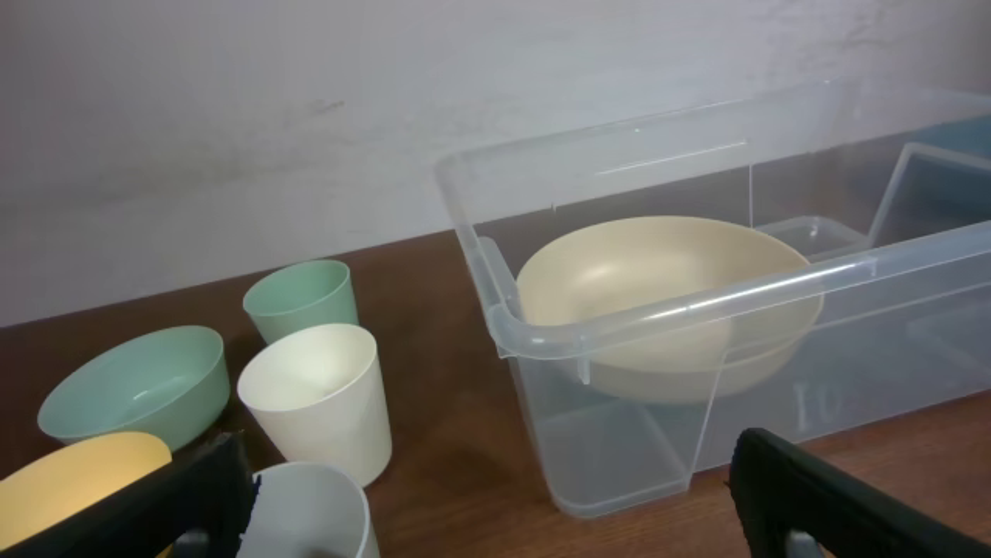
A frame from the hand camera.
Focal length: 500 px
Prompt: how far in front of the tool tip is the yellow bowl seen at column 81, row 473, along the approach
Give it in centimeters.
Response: 14.8 centimeters

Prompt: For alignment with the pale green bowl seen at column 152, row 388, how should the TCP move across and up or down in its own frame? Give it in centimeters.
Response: Left by 28.7 centimeters, then down by 19.1 centimeters

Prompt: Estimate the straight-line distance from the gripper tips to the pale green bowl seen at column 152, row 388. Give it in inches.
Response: 17.0 inches

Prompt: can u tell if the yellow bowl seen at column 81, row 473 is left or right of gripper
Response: Left

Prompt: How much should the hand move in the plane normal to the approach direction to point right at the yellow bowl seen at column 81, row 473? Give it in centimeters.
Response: Left by 25.2 centimeters, then down by 16.6 centimeters

